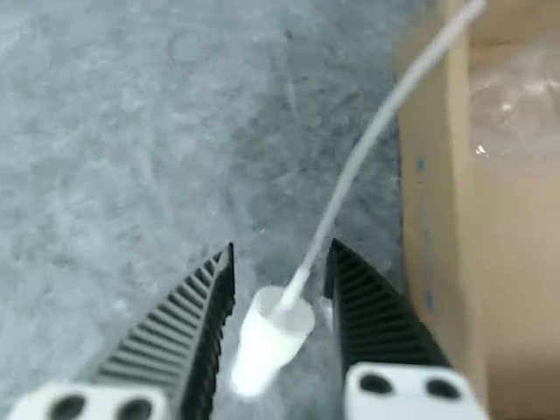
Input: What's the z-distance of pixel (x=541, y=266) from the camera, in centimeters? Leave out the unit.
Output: 19.8
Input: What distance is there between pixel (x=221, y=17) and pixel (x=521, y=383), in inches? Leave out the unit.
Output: 9.5
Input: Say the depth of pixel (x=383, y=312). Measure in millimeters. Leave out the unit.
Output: 102
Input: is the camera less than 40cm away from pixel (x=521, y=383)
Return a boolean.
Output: True
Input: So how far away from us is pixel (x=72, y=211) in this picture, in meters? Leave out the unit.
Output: 0.205
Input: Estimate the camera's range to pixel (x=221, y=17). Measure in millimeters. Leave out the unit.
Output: 211
